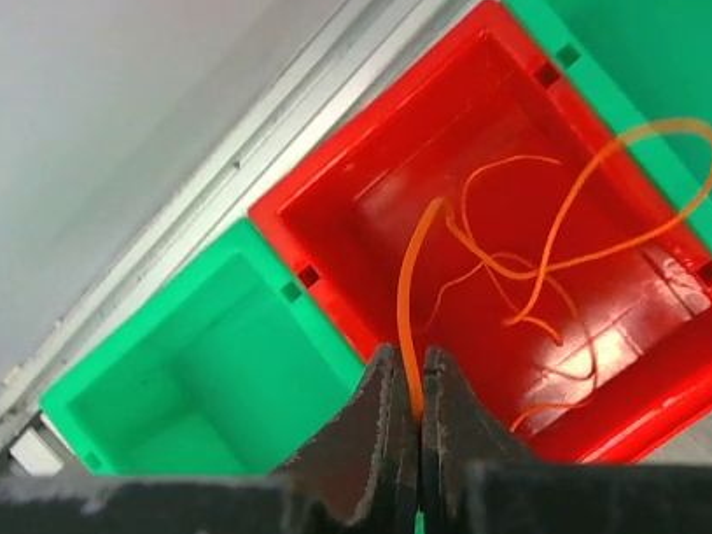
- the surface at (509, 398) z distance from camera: 318mm.
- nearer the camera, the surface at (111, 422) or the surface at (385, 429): The surface at (385, 429).
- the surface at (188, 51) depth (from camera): 312mm.
